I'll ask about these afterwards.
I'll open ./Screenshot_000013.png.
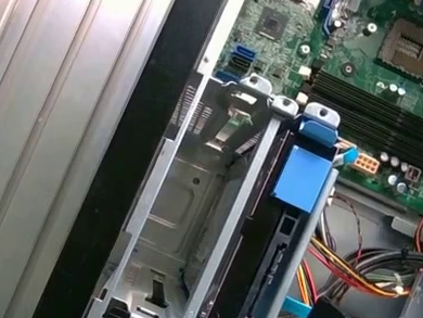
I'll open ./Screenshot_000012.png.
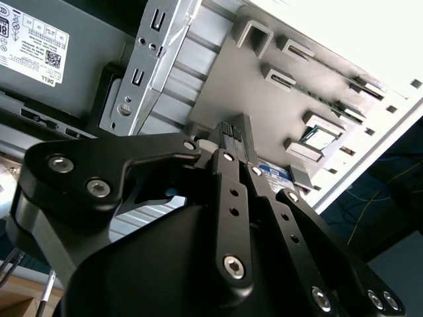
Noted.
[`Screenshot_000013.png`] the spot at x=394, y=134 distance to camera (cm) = 35.4
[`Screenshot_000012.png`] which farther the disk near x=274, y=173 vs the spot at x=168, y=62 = disk near x=274, y=173
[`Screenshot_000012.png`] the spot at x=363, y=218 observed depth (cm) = 154.2
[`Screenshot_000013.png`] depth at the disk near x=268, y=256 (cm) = 20.1
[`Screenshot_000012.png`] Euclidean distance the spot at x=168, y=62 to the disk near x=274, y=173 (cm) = 20.8
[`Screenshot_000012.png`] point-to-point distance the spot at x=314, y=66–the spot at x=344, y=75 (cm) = 3.8
